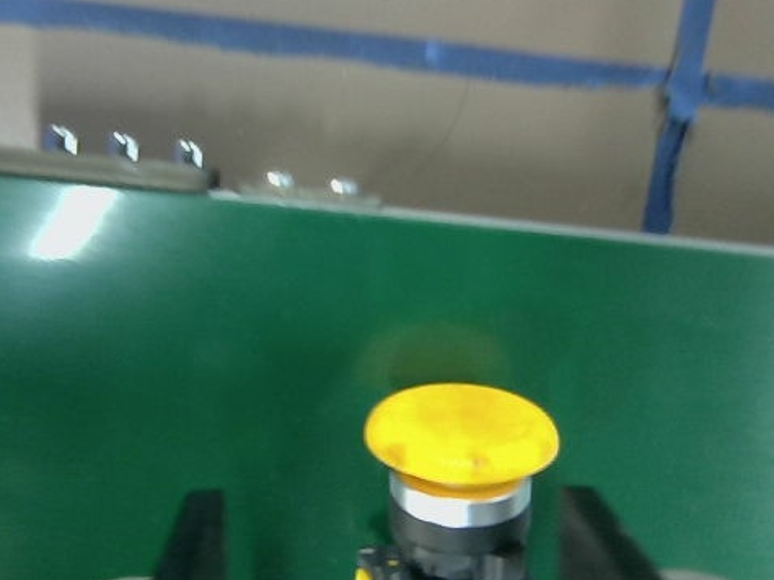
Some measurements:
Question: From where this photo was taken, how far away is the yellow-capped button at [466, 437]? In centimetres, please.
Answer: 15.9 cm.

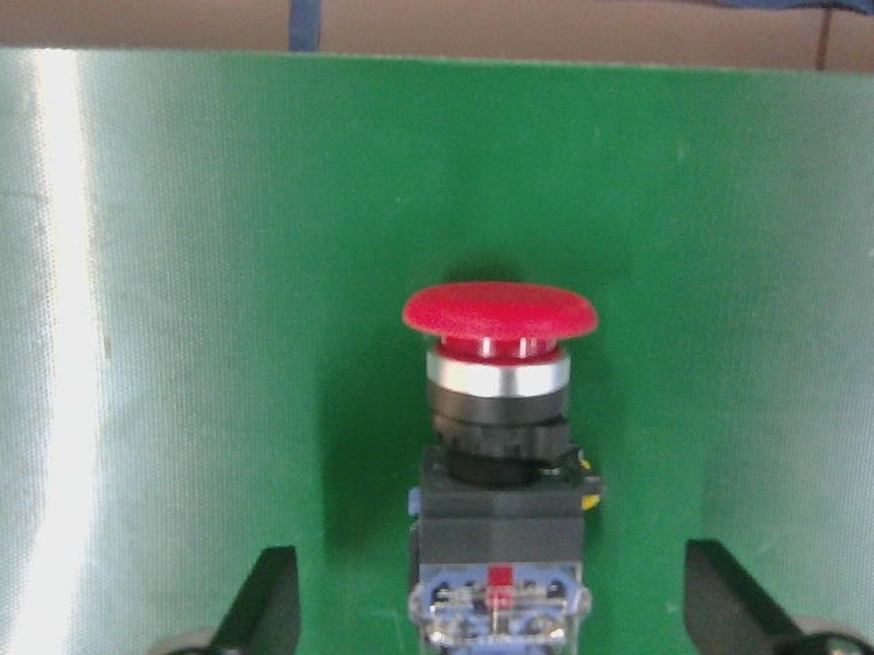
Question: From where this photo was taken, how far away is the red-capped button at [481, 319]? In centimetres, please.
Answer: 12.7 cm.

